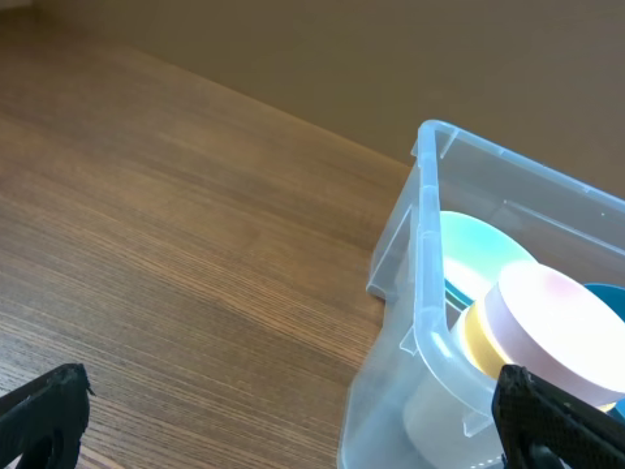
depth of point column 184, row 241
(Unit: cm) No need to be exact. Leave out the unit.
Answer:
34
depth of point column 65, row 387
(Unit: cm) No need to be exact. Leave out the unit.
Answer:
8
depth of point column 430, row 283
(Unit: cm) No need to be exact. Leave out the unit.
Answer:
19
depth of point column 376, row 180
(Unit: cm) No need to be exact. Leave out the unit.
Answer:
55
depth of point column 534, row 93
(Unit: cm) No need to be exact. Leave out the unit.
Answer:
53
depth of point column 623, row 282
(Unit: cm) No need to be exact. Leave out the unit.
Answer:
40
